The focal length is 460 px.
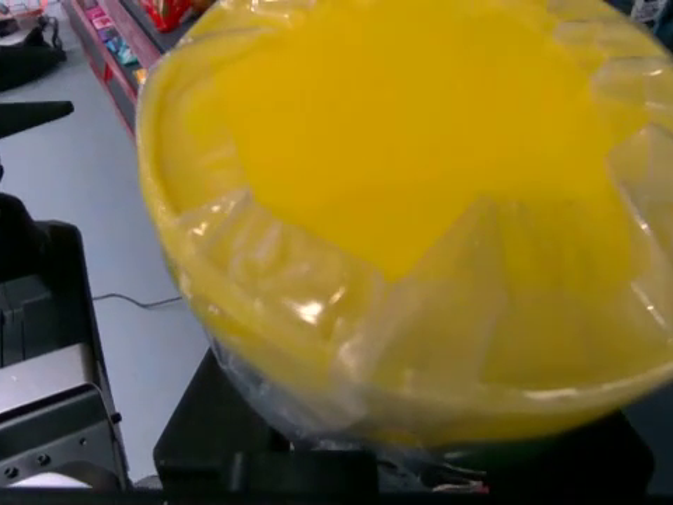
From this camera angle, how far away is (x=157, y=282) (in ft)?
4.874

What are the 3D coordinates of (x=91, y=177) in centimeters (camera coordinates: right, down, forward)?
(-101.4, -31.0, 190.3)

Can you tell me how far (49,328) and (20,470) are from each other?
129 millimetres

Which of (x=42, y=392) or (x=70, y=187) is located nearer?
(x=42, y=392)

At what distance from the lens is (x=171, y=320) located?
1394mm

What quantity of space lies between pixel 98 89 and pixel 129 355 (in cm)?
164.6

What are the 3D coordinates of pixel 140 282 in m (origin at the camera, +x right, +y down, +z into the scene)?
(-0.637, 0.099, 1.498)

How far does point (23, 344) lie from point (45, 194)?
171.0 centimetres

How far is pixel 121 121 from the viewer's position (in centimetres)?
213.4

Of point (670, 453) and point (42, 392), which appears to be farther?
point (42, 392)

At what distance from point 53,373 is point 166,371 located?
92.1 cm

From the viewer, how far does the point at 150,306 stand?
1.438m

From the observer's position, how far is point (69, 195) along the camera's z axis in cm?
184.4

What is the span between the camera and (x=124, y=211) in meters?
1.737

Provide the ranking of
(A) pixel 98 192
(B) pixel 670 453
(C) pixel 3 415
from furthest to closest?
(A) pixel 98 192
(C) pixel 3 415
(B) pixel 670 453

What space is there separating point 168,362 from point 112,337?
219mm

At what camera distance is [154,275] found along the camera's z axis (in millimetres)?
1505

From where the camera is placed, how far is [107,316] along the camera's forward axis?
143.7cm

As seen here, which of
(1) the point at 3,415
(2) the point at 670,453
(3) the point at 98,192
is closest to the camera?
(2) the point at 670,453

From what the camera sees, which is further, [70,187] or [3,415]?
[70,187]

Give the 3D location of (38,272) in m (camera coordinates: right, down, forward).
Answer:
(-0.324, 0.022, 0.499)

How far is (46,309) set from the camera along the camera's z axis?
47.2 centimetres

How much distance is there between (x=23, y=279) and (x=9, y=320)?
51 millimetres
